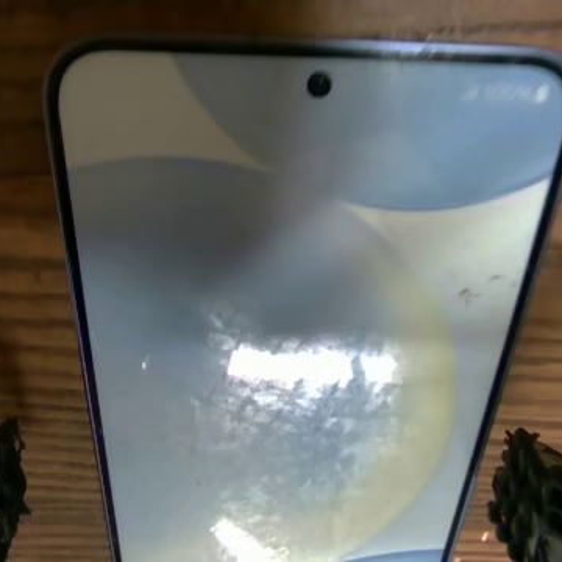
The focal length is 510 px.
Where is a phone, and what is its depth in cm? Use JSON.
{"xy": [308, 186], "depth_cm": 8.3}
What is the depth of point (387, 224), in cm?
8.6
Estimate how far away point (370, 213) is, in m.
0.085
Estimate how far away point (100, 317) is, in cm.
9.2
